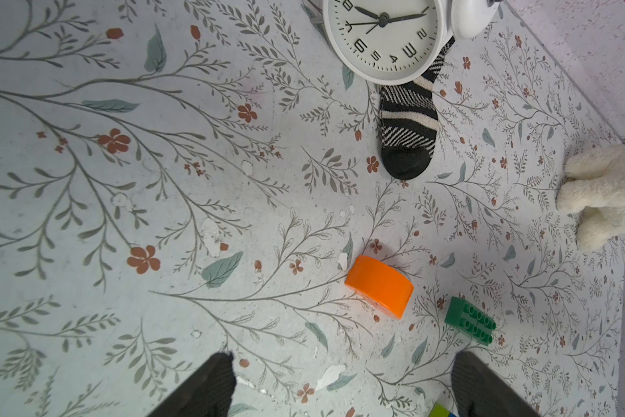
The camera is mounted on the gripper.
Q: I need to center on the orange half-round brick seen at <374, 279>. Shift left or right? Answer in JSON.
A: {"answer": "right"}
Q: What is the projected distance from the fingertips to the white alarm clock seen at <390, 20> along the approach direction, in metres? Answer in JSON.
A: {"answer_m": 0.191}
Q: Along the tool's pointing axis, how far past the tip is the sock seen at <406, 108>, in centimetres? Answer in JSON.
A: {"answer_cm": 24.7}
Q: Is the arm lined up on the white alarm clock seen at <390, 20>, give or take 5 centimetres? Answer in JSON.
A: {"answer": false}
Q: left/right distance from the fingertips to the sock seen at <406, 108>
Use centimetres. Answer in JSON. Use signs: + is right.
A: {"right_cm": 6.2}
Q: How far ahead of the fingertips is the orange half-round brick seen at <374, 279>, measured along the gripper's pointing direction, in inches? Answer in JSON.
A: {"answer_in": 5.0}
